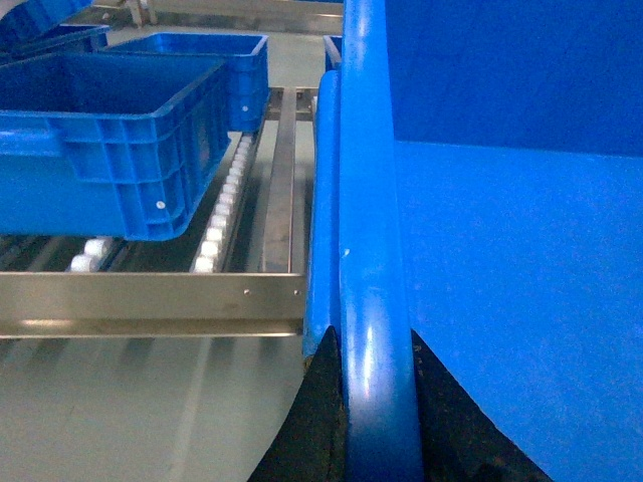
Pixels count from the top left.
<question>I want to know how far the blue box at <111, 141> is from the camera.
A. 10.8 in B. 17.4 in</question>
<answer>B.</answer>
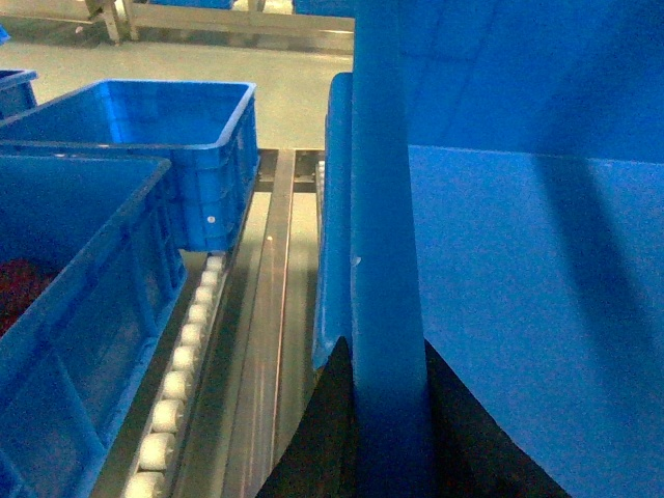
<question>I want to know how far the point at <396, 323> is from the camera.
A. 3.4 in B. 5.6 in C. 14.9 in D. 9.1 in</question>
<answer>A.</answer>
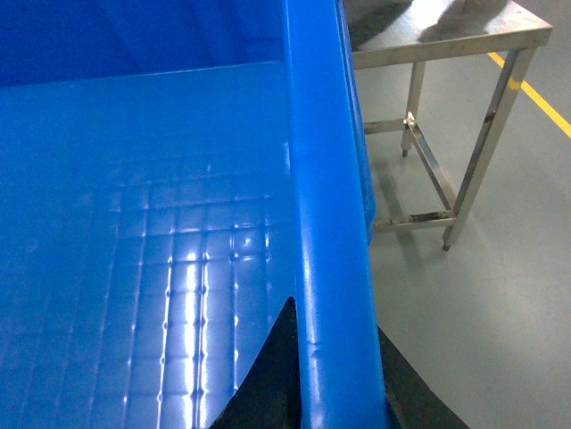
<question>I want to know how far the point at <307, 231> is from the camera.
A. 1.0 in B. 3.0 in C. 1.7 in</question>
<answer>B.</answer>
